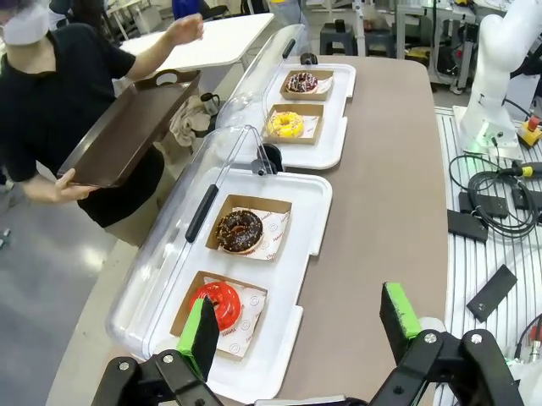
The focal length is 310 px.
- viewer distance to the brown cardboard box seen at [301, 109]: 78.7 cm
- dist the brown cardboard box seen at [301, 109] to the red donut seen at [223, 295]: 52.5 cm
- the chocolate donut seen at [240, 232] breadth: 9.1 cm
